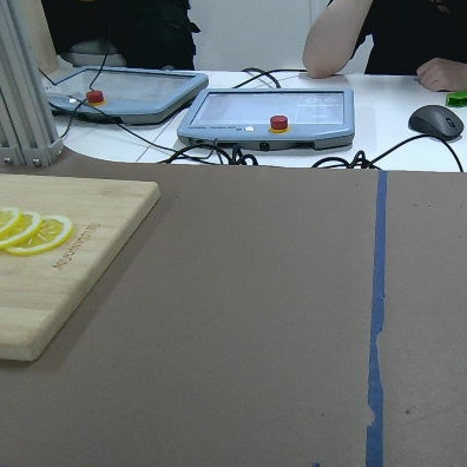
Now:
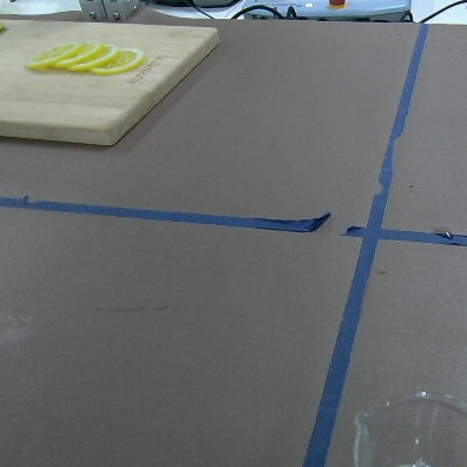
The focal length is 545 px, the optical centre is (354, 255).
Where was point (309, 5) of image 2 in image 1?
[250, 128]
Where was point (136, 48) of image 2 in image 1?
[62, 215]
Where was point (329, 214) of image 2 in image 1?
[317, 465]
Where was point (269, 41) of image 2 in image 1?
[217, 195]
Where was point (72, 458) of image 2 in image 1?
out of view
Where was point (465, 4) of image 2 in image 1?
[406, 123]
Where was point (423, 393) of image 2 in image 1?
out of view
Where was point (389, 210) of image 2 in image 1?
[388, 453]
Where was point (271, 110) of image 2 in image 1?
[229, 296]
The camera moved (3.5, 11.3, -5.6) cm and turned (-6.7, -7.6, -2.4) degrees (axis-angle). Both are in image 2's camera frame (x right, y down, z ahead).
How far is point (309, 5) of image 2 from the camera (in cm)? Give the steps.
Match in image 1: (250, 128)
Lens distortion: small
Without the rotation = (250, 128) rotated by (6.7, 7.6, 2.4) degrees = (328, 58)
Shift in y = 58 - 5 = 53 px
Pixels from centre = 58 - 255 = -197 px
Depth = (focal length × move down - pixels from centre × move ahead) / shift = (545 × 11.3 - (-197) × (-5.6)) / 53 = (6158.5 - 1103.2) / 53 = 5055.3 / 53 = 95.4 cm
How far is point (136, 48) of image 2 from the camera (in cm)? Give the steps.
Match in image 1: (62, 215)
Lens distortion: small
Without the rotation = (62, 215) rotated by (6.7, 7.6, 2.4) degrees = (149, 144)
Shift in y = 144 - 48 = 96 px
Pixels from centre = 144 - 255 = -111 px
Depth = (focal length × move down - pixels from centre × move ahead) / shift = (545 × 11.3 - (-111) × (-5.6)) / 96 = (6158.5 - 621.6) / 96 = 5536.9 / 96 = 57.7 cm
